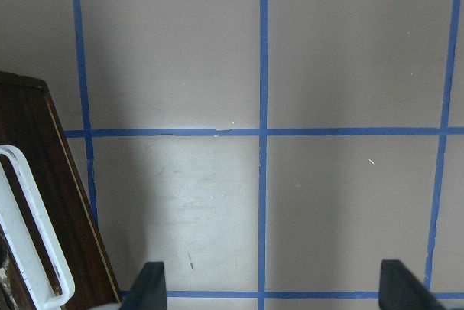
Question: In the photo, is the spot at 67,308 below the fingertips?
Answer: yes

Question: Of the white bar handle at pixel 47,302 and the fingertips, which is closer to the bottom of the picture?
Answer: the white bar handle at pixel 47,302

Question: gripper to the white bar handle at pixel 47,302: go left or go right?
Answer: left

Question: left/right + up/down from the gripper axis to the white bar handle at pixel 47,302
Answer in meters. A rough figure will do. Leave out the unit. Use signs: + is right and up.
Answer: (-0.21, -0.12)

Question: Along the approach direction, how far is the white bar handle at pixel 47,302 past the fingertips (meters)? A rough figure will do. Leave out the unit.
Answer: 0.17

